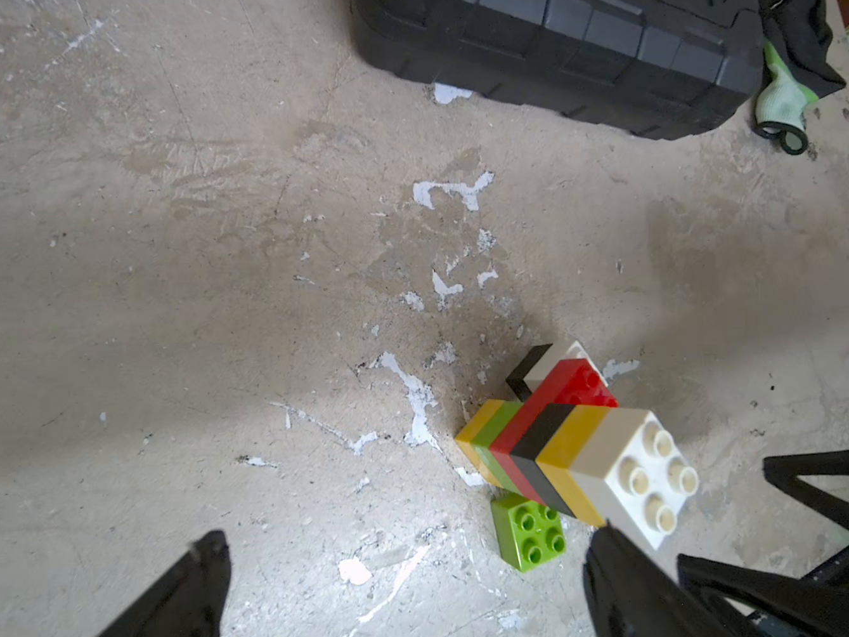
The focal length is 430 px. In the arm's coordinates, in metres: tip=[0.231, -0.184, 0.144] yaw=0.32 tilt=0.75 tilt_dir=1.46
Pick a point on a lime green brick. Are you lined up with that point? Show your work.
Lime green brick: at (531, 535)
Where the gripper would land, going straight down: (323, 469)
Gap right in the picture ≈ 0.112 m
Gap up in the picture ≈ -0.035 m
Picture right, in the arm's axes = (cos(yaw), sin(yaw)) = (cos(0.32), sin(0.32)) = (0.949, 0.315)
Picture up, in the arm's axes = (-sin(yaw), cos(yaw)) = (-0.315, 0.949)
Move = gap right × picture right + gap up × picture up = 0.112 × (0.949, 0.315) + (-0.035) × (-0.315, 0.949) = (0.117, 0.002) m
New position = tip + move = (0.231, -0.184) + (0.117, 0.002) = (0.348, -0.182) m
Length of the move = √(0.117² + 0.002²) = 0.117 m
Lined up (within 0.02 m)? 0.117 ≥ 0.02, so no
